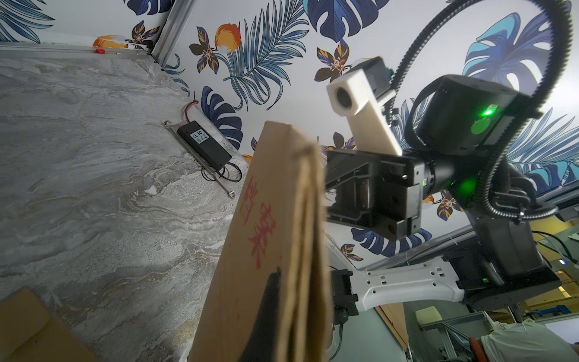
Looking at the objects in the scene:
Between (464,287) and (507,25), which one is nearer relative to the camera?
(464,287)

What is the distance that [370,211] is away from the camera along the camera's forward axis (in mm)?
206

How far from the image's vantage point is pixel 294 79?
59.3 centimetres

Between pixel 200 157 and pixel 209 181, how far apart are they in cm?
6.8

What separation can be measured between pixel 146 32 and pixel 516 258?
91.6cm

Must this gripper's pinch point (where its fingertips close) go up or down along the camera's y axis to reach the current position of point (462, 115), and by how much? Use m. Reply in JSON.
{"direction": "up", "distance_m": 0.098}

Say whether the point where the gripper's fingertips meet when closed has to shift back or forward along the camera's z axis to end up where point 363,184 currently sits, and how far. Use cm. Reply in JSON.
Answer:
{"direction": "forward", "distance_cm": 10.3}

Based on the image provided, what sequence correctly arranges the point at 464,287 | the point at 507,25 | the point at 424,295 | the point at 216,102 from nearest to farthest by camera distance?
the point at 464,287 < the point at 424,295 < the point at 507,25 < the point at 216,102

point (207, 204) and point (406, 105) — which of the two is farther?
point (406, 105)

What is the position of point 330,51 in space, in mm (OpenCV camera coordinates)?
(120, -299, 540)

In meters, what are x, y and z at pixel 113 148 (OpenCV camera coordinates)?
(-0.327, -0.040, 0.386)

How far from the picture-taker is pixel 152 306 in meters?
0.305

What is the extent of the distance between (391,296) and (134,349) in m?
0.451

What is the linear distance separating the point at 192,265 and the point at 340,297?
31.1cm

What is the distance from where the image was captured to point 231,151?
0.637 metres

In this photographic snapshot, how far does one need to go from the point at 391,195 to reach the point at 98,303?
1.259 feet

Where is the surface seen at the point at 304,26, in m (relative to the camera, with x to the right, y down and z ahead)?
(0.050, -0.359, 0.534)

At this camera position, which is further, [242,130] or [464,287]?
[242,130]

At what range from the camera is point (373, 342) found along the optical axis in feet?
2.102

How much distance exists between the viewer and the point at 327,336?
0.210 feet

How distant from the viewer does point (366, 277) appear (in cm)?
44.9

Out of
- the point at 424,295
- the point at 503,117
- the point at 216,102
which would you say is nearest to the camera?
the point at 503,117

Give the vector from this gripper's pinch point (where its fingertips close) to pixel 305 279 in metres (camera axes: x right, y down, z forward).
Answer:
(0.007, -0.014, -0.023)

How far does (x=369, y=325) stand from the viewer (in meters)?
0.677

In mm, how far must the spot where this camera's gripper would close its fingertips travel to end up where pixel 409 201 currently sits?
151

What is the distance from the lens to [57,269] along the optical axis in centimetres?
25.8

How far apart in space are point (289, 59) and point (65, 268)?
0.601m
